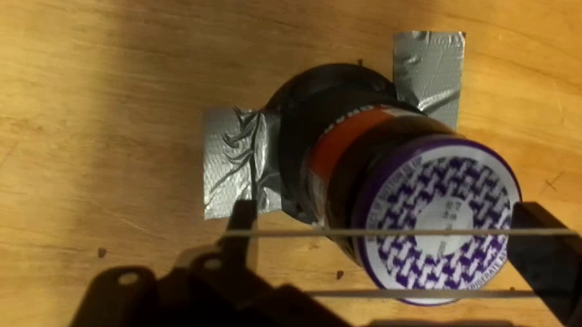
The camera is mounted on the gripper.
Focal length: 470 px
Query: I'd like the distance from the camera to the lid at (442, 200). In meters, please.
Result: 0.173 meters.
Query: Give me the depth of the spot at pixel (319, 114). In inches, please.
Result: 9.7 inches.
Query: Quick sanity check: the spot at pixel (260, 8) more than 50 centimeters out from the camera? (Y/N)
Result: N.
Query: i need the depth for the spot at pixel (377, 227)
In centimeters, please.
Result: 16.9 centimeters.
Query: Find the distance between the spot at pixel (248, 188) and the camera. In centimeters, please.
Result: 29.6 centimeters.
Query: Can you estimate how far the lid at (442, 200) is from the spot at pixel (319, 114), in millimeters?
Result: 94 millimeters.
